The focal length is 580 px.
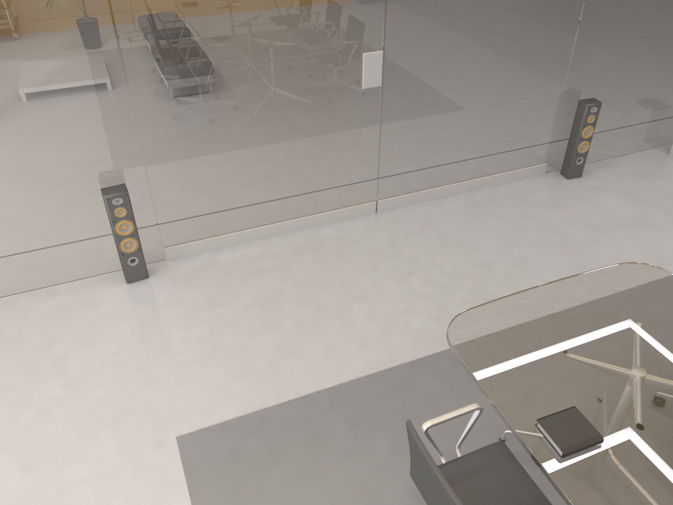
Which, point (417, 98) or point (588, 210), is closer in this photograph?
point (417, 98)

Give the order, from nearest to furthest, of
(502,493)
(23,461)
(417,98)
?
(502,493) → (23,461) → (417,98)

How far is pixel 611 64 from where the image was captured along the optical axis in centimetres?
494

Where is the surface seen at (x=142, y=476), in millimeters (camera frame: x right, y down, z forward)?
(-951, 1096, 2855)

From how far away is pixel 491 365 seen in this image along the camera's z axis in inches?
97.3

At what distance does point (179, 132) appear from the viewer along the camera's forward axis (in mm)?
3780

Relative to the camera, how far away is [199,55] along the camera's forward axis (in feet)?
11.7

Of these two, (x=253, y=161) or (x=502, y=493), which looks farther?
(x=253, y=161)

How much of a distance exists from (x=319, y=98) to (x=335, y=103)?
13 cm

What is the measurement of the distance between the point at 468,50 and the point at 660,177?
2.35m

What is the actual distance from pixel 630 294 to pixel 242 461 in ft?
6.84

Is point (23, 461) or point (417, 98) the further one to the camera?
point (417, 98)

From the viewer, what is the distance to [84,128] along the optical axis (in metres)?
3.55

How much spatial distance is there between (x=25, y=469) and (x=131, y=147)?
1947mm

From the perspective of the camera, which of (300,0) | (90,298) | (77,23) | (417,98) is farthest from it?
(417,98)

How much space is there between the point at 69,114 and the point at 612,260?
3805mm

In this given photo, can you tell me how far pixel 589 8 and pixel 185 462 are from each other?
4.33 metres

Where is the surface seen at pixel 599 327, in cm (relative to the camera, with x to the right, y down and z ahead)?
(120, 34, 266)

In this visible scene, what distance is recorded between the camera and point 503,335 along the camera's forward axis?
262 cm

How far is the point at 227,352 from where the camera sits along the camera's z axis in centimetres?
353

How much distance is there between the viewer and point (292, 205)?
175 inches

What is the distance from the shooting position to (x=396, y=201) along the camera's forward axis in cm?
482

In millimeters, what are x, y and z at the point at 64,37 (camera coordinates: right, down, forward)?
(-1510, -1193, 3239)
